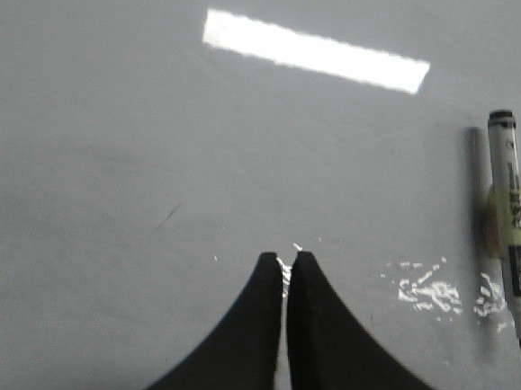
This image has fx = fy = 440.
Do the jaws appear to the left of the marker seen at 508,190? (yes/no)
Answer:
yes
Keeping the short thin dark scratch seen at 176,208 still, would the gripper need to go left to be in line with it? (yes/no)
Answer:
yes
